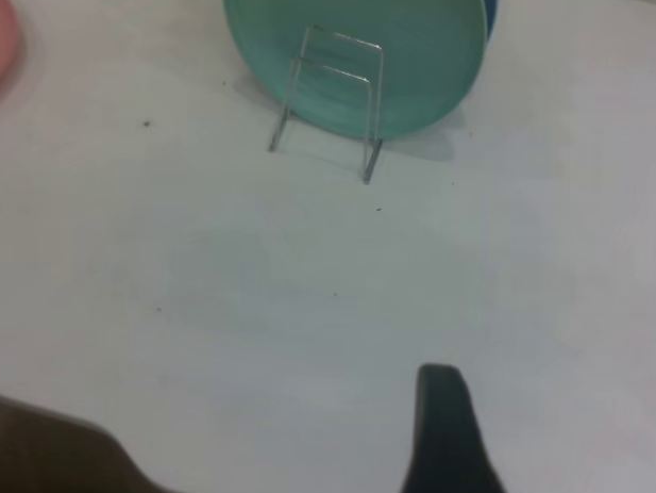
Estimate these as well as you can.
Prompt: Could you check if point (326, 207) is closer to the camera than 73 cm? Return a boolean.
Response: True

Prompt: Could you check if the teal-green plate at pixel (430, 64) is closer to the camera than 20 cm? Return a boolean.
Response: False

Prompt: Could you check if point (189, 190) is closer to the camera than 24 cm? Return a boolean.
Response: False

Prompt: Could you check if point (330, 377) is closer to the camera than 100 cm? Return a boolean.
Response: True

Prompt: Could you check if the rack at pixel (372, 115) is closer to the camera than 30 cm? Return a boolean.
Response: False

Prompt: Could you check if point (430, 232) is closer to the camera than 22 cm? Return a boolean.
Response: False

